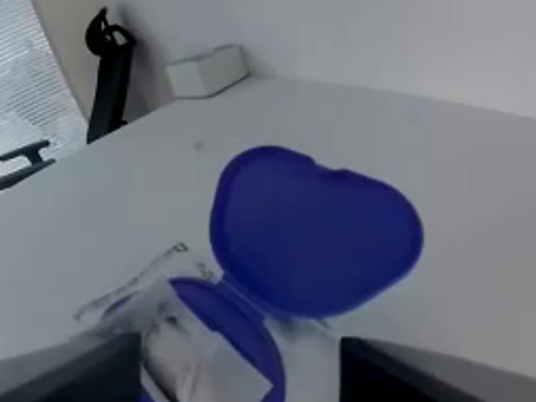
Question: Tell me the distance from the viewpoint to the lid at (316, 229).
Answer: 14.1 cm.

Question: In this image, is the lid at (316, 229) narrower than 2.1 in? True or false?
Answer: False.

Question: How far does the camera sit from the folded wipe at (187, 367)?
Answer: 12.4 cm.

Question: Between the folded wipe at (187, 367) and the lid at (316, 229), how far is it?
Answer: 8.3 cm.

